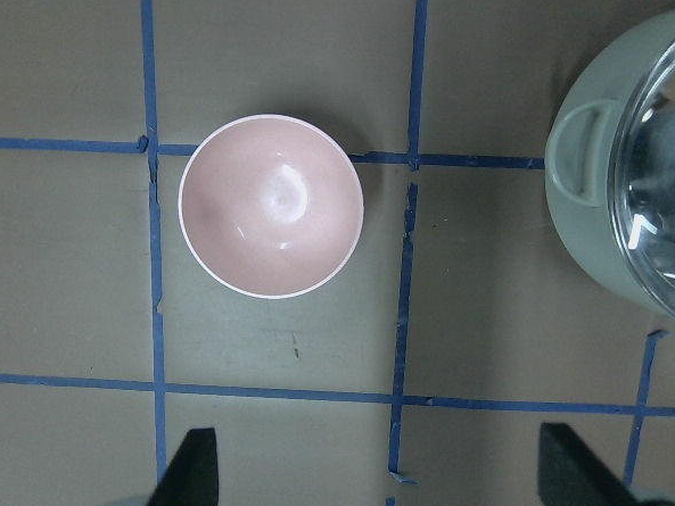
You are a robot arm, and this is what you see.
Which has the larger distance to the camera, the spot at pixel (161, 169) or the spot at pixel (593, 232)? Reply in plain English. Of the spot at pixel (161, 169) and the spot at pixel (593, 232), the one sitting further away is the spot at pixel (161, 169).
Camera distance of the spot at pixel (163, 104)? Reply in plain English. Along the camera's viewing axis, the spot at pixel (163, 104) is 47.4 centimetres out.
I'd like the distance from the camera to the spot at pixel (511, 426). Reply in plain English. Relative to the camera, the spot at pixel (511, 426) sits at a depth of 53.0 centimetres.
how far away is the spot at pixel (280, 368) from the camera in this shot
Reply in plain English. The image puts the spot at pixel (280, 368) at a depth of 52.5 centimetres.
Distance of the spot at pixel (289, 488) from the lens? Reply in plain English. The spot at pixel (289, 488) has a depth from the camera of 55.5 centimetres.
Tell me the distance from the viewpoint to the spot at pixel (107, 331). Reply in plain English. The image puts the spot at pixel (107, 331) at a depth of 52.3 centimetres.
